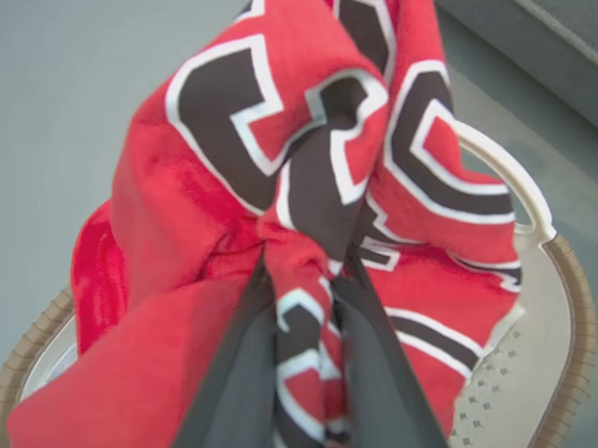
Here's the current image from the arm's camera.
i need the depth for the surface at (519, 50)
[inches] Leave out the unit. 13.6
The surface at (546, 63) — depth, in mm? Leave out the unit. 333
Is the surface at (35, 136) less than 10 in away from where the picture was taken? No.
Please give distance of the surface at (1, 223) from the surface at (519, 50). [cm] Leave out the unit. 53.3
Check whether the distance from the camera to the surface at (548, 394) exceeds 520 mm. No.
